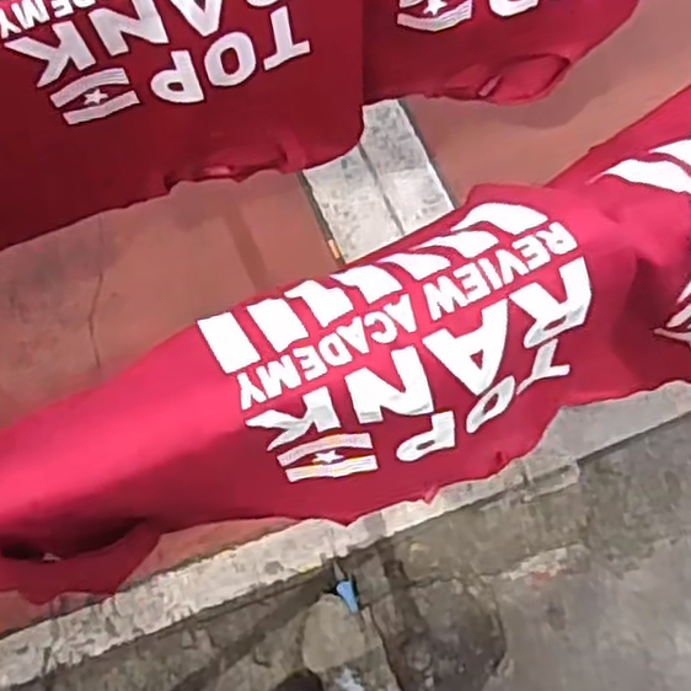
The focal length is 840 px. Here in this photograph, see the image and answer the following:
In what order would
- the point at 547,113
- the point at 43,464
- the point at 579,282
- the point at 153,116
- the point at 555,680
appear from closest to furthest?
the point at 43,464 < the point at 579,282 < the point at 153,116 < the point at 555,680 < the point at 547,113

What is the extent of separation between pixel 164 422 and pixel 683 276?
36.9cm

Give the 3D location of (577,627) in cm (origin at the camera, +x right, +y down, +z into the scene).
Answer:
(30.4, 37.2, 120.7)

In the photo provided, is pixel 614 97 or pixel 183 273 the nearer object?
pixel 183 273

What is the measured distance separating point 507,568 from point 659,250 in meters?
0.747

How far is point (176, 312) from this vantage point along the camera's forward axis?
125.0 cm

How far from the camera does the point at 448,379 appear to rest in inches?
21.81

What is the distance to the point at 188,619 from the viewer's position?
3.789ft

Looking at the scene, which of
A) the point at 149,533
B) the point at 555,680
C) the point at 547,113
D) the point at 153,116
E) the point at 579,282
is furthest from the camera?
the point at 547,113

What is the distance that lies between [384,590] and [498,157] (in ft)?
2.318

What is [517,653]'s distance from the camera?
47.06 inches

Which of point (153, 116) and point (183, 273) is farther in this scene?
point (183, 273)

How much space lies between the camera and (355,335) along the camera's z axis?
535 mm

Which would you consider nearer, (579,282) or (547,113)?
(579,282)

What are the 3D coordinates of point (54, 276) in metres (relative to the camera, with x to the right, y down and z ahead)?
(-0.443, -0.106, 1.241)

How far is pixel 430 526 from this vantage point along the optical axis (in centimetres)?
121.5

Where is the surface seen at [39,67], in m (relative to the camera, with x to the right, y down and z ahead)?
(-0.242, -0.220, 0.629)

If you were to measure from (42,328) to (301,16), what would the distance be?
28.14 inches

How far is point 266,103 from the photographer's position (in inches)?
30.84

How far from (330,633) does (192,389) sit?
74.0 cm

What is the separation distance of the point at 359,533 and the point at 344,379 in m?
0.719

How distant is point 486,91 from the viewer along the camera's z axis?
0.913m

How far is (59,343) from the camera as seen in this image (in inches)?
47.92
